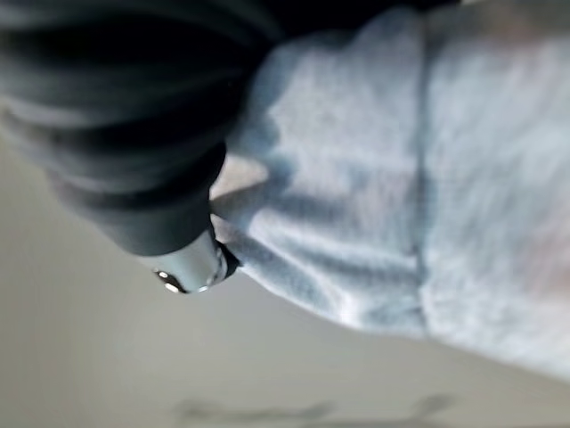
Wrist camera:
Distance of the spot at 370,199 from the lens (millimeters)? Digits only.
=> 84
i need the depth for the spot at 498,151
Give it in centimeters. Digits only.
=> 7
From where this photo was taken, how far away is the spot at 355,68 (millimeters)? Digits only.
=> 68
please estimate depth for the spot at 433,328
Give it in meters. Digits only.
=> 0.10
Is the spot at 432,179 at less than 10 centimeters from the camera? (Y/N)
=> Y
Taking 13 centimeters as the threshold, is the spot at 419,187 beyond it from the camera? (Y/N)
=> N
